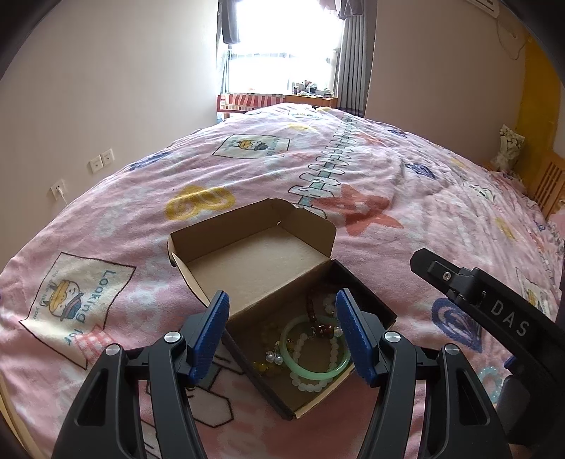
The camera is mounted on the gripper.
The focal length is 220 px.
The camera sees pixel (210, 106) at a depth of 1.74 meters.
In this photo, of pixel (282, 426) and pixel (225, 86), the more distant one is pixel (225, 86).
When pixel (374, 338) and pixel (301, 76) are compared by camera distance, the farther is pixel (301, 76).
